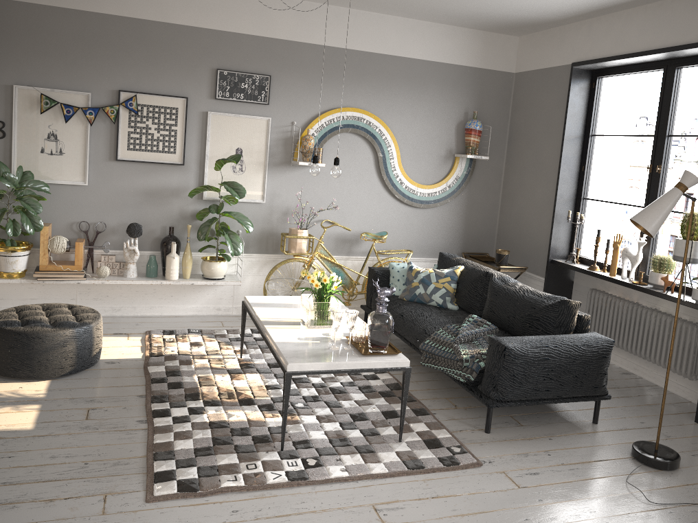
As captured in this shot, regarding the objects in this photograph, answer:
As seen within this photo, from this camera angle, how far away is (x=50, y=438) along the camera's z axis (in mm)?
3298

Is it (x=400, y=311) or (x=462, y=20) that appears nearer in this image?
(x=400, y=311)

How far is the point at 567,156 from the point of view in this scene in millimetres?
5607

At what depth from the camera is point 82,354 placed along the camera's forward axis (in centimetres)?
413

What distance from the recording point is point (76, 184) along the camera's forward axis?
5182 mm

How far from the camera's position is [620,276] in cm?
512

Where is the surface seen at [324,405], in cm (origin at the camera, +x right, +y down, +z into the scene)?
(-16, 92, 397)

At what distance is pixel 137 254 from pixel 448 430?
3060 mm

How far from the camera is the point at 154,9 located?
512 cm

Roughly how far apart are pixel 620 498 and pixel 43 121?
495 centimetres

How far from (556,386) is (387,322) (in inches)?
47.0

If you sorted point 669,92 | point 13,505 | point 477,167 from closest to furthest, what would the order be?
point 13,505 < point 669,92 < point 477,167

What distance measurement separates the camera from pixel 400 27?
5.85 m

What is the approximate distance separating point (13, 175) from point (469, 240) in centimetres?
436

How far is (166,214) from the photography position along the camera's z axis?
5.50 m

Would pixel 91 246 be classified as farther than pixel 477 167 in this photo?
No

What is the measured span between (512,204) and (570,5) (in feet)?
6.94

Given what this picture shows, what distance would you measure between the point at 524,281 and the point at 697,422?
2.21 metres

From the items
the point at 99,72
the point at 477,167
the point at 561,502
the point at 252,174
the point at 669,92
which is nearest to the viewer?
the point at 561,502

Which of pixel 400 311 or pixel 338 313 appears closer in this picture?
pixel 338 313

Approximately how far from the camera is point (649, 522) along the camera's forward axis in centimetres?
302

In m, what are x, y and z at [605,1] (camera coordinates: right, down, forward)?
(2.03, -2.06, 4.68)

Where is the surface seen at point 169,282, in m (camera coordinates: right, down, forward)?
(-1.57, 0.18, 5.33)
